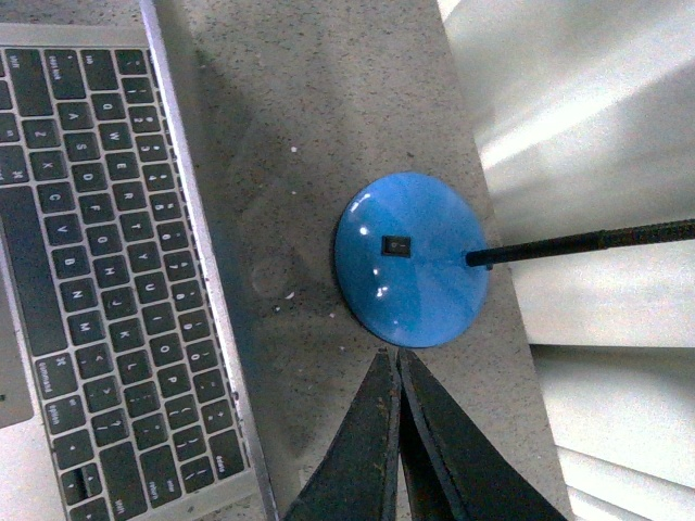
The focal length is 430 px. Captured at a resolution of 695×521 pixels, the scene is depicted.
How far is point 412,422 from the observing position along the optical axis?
0.271ft

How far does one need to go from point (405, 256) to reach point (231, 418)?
0.157 m

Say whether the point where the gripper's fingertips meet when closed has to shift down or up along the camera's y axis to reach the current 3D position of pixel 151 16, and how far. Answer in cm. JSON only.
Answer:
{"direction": "up", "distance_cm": 8.1}

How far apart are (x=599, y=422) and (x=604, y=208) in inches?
6.72

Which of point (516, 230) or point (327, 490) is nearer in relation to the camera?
point (327, 490)

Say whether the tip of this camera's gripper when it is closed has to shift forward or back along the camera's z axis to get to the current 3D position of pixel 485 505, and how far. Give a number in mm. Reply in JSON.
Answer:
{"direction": "back", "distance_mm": 42}

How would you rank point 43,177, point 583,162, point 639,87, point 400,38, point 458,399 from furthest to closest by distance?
1. point 400,38
2. point 458,399
3. point 583,162
4. point 639,87
5. point 43,177

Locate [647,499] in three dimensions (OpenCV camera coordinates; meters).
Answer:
(0.221, 0.174, 0.317)

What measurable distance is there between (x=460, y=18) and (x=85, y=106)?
322 millimetres

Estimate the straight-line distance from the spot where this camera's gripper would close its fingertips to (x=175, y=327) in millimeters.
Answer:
196

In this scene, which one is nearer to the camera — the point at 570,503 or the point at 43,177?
the point at 43,177

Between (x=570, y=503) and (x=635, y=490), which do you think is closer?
(x=635, y=490)

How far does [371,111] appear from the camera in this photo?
355mm

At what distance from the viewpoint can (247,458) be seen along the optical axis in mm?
266

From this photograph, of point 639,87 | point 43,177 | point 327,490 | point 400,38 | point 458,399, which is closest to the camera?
point 327,490

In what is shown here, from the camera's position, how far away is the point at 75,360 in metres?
0.237

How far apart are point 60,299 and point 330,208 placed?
0.182m

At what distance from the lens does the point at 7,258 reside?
23.1 centimetres

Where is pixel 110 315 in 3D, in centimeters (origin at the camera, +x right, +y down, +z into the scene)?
(-13.7, 2.9, 24.6)

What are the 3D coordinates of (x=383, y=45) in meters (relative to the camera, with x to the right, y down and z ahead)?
(0.031, -0.191, 0.372)

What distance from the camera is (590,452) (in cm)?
35.7

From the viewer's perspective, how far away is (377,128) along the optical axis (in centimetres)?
35.5

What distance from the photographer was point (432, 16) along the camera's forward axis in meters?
0.402

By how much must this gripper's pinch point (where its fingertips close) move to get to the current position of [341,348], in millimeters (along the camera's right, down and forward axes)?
(-13, 38, 212)

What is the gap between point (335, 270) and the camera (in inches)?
12.58

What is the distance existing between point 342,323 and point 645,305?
8.18 inches

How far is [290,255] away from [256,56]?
15.1cm
